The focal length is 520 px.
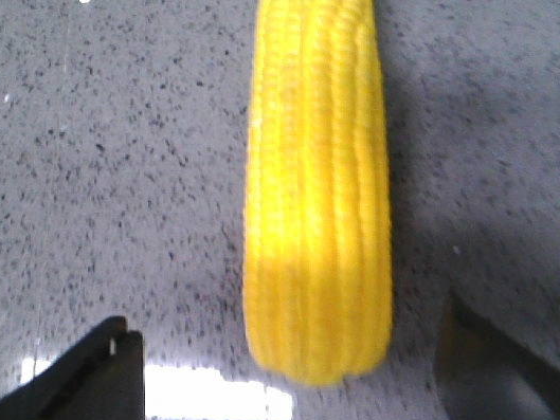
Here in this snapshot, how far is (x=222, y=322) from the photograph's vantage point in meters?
0.208

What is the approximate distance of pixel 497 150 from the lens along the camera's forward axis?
210 millimetres

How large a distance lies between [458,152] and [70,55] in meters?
0.169

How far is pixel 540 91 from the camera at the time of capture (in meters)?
0.212

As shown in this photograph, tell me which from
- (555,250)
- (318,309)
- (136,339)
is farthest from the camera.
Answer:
(555,250)

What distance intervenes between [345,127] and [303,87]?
2.0 cm

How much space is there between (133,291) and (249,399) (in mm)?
63

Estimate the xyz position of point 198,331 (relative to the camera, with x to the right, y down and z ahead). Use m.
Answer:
(-0.032, 0.048, 0.208)

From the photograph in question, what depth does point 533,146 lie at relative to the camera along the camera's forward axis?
8.26 inches

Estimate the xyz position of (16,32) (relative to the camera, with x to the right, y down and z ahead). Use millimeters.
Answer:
(-115, -77, 228)

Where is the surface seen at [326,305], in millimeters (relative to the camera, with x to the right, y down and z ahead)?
(15, 30, 164)

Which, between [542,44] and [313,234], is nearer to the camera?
[313,234]

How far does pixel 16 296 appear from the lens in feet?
0.700

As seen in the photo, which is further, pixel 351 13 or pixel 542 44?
pixel 542 44

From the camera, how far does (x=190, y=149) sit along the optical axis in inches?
8.56

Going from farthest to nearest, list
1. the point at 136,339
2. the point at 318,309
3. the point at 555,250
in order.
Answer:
the point at 555,250, the point at 318,309, the point at 136,339

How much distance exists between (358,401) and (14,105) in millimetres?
187

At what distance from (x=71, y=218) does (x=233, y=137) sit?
0.075 m

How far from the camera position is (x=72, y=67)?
225 mm

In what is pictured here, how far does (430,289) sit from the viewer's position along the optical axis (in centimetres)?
20.5

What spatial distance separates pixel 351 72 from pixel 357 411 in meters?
0.126

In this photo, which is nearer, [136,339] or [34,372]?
[136,339]

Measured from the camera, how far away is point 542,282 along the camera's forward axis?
20.3 cm
